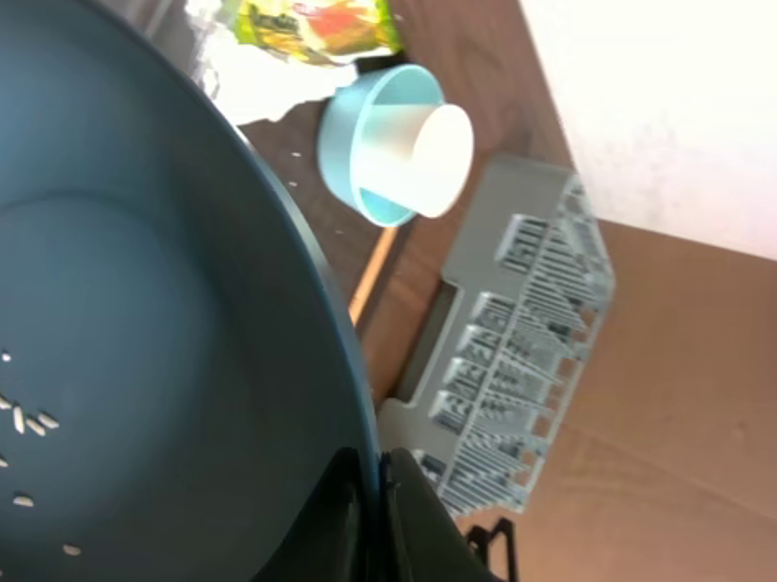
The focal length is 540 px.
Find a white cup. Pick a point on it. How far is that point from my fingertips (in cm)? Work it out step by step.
Where the fingertips would meet: at (359, 476), depth ~ 9.5 cm
White cup: at (414, 148), depth ~ 34.5 cm
Ahead = object depth - fingertip depth = 34.5 - 9.5 = 25.0 cm
Right of the fingertips ~ 3.3 cm
Down from the fingertips ~ -12.3 cm
Straight-line distance = sqrt(ahead**2 + right**2 + down**2) = sqrt(25.0**2 + 3.3**2 + (-12.3)**2) = 28.1 cm
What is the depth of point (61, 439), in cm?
15.0
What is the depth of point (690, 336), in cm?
96.2
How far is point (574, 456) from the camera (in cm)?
98.8
